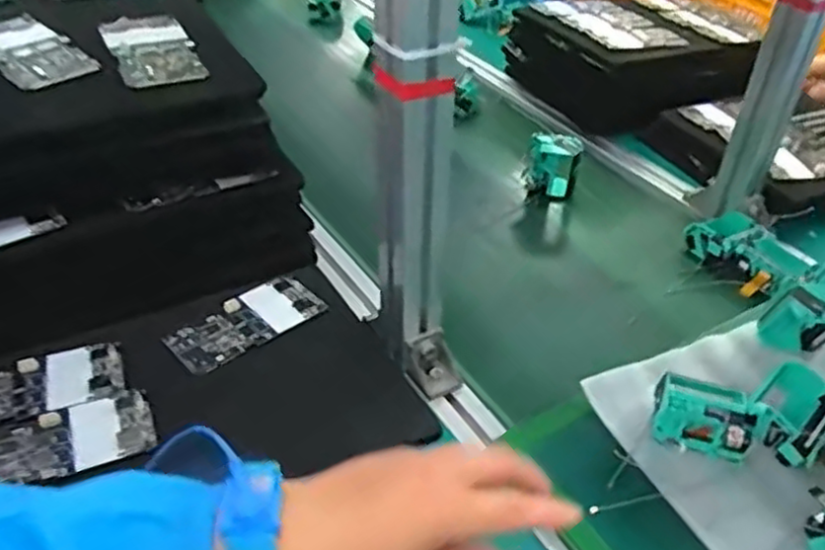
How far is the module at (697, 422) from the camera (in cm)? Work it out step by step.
Endpoints: (654, 401), (755, 429)
True span ~ 8.2 cm
Span in pixels = sqrt((755 - 654)**2 + (429 - 401)**2) = 105 px
Focal length ~ 700 px
Distance from the camera = focal length * true span / span in pixels = 700 * 8.2 / 105 = 54.7 cm
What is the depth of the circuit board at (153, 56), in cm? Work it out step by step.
Endpoints: (98, 28), (209, 76)
True span ~ 10.0 cm
Span in pixels = sqrt((209 - 98)**2 + (76 - 28)**2) = 121 px
Distance from the camera = focal length * true span / span in pixels = 700 * 10.0 / 121 = 57.9 cm
